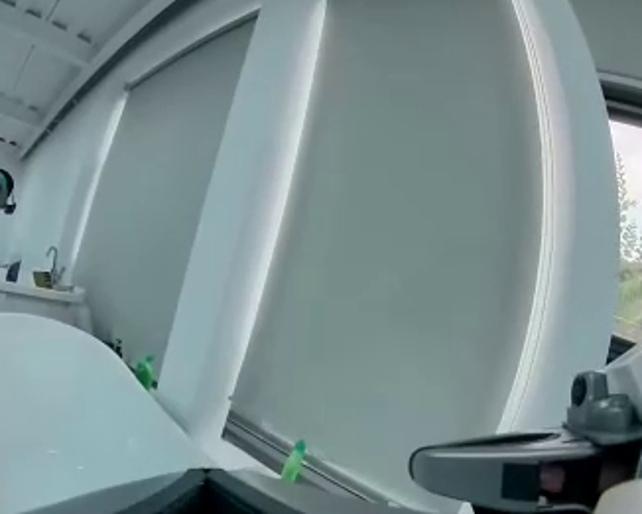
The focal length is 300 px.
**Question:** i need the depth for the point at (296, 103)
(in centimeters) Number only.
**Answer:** 109.8

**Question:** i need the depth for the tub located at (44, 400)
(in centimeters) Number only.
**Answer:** 68.3

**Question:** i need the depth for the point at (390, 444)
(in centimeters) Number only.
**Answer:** 73.4

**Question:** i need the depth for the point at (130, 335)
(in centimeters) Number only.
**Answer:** 120.5

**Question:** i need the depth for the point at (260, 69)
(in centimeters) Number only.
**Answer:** 106.4

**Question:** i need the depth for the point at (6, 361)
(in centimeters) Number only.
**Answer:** 60.6

